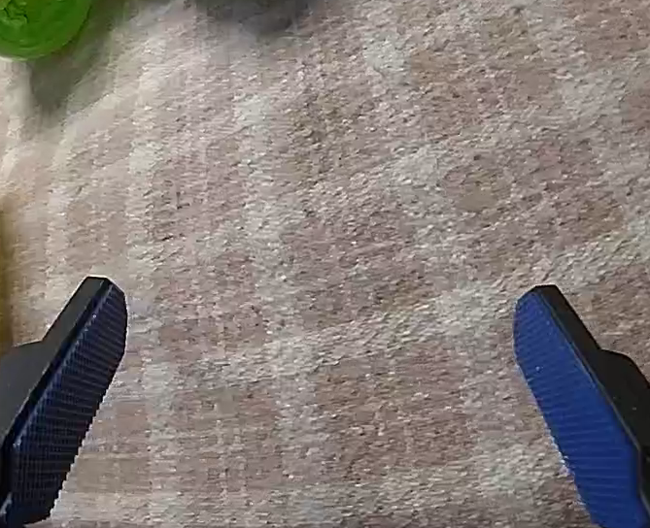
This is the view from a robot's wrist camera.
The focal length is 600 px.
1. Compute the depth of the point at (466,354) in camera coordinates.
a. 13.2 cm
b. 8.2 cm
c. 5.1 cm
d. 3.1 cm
a.
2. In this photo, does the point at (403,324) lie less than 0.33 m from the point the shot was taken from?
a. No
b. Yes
b.
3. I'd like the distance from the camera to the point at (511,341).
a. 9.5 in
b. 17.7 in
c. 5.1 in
c.
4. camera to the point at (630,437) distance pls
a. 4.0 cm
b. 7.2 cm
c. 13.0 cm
b.
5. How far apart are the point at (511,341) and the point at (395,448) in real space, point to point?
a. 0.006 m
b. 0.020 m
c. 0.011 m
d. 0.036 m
d.
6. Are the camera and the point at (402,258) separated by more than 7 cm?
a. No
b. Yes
b.
